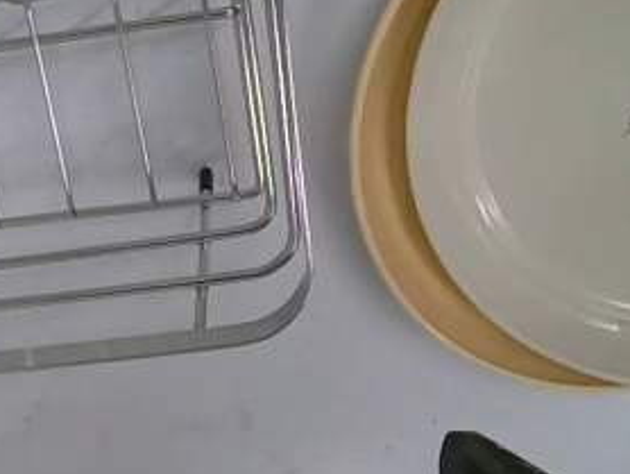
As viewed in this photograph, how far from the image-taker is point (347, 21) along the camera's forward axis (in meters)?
0.327

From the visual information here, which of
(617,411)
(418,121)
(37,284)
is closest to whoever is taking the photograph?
(418,121)

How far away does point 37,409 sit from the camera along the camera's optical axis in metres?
0.371

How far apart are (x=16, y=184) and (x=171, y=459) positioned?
13.7 centimetres

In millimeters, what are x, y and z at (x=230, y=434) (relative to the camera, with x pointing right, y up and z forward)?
(-37, -86, 380)

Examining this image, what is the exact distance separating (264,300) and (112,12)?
123mm

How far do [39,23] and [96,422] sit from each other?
166mm

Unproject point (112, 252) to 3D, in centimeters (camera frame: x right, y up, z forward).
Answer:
(-8.0, -0.6, 34.6)

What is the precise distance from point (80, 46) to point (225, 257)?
0.096 m

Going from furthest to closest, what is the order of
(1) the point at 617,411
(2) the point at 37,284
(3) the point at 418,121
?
(1) the point at 617,411 → (2) the point at 37,284 → (3) the point at 418,121

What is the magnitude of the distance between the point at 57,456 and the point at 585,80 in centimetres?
26.4

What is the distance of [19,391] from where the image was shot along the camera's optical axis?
14.46 inches

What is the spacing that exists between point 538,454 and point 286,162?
0.176 meters

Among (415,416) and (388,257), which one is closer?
(388,257)

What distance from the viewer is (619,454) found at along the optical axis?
392 mm

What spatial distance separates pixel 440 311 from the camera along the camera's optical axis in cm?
33.4

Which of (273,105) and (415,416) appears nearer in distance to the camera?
(273,105)

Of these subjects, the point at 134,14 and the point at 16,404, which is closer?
the point at 134,14

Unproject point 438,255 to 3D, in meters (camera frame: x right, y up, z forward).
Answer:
(0.044, -0.007, 0.328)

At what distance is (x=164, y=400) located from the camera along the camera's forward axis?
1.222 feet

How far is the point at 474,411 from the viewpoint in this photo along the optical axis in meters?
0.382

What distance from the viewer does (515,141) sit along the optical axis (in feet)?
1.124

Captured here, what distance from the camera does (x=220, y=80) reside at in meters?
0.330
